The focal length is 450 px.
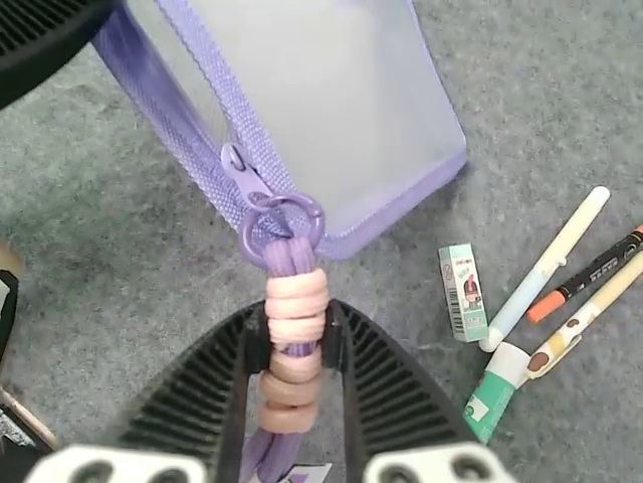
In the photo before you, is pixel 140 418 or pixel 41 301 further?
pixel 41 301

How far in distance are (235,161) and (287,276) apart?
1.52 inches

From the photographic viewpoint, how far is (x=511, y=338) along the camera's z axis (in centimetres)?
29.3

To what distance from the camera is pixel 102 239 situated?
0.27 metres

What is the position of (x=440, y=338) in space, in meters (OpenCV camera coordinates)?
(0.069, 0.061, 0.287)

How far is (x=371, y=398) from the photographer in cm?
9.4

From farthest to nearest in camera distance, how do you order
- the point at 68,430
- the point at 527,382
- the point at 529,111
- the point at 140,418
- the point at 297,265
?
1. the point at 529,111
2. the point at 527,382
3. the point at 68,430
4. the point at 297,265
5. the point at 140,418

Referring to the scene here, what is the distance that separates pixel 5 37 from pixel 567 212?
1.049ft

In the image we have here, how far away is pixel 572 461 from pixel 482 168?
0.639ft

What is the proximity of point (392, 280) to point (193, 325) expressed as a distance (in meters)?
0.12

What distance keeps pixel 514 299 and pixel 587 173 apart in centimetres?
11.0

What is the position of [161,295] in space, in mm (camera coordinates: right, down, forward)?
(-100, 31, 268)

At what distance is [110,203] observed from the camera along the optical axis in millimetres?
273

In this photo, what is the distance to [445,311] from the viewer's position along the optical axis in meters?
0.29

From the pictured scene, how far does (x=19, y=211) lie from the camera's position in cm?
26.5

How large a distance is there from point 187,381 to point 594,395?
11.38 inches

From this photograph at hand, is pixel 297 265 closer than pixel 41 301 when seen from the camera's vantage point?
Yes

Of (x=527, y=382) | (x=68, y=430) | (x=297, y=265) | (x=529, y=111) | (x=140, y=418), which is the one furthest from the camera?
(x=529, y=111)

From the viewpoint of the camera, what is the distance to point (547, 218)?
1.025 feet

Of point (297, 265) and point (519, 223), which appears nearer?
point (297, 265)

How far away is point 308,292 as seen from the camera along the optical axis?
0.12 m

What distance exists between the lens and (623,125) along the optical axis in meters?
0.34

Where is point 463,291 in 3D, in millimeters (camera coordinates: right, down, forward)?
(83, 31, 283)
